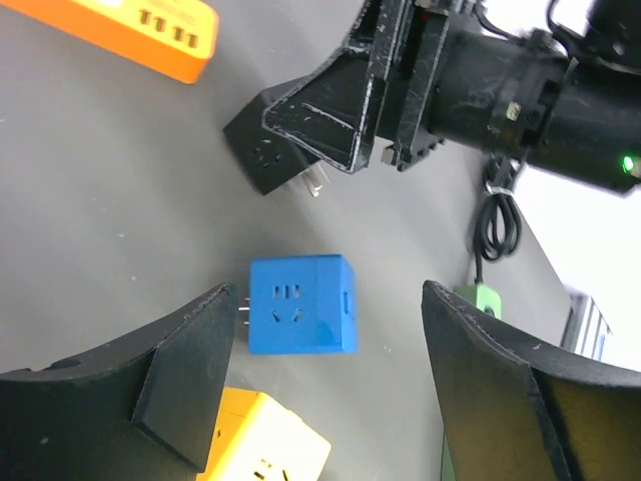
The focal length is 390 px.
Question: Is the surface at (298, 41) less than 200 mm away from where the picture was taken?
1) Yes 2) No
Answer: 2) No

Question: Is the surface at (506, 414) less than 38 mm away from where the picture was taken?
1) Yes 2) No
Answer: 2) No

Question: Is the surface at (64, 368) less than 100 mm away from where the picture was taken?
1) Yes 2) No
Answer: 1) Yes

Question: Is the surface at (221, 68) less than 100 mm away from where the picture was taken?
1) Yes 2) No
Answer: 2) No

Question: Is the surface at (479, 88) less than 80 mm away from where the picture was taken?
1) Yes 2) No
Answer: 2) No

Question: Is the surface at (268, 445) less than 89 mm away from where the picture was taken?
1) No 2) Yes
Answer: 1) No

